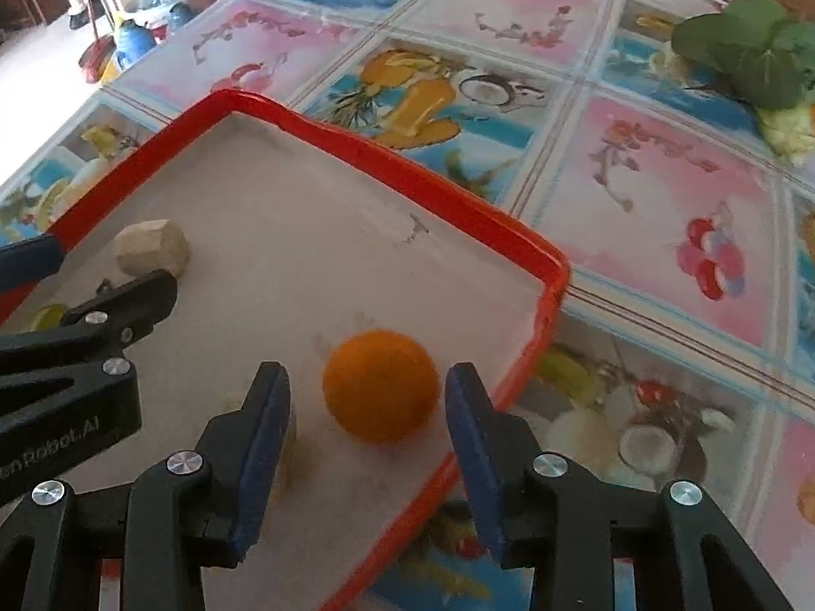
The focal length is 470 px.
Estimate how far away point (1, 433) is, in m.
0.067
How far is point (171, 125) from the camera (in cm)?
22.2
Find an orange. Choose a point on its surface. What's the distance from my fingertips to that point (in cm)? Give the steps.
Where the fingertips would meet: at (365, 382), depth ≈ 12.9 cm
Orange: at (379, 385), depth ≈ 13.6 cm
Ahead = object depth - fingertip depth = 13.6 - 12.9 = 0.7 cm
Right of the fingertips ≈ 0.4 cm
Down from the fingertips ≈ 0.3 cm
Straight-line distance = √(ahead² + right² + down²) = √(0.7² + 0.4² + 0.3²) = 0.9 cm
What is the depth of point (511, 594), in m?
0.116
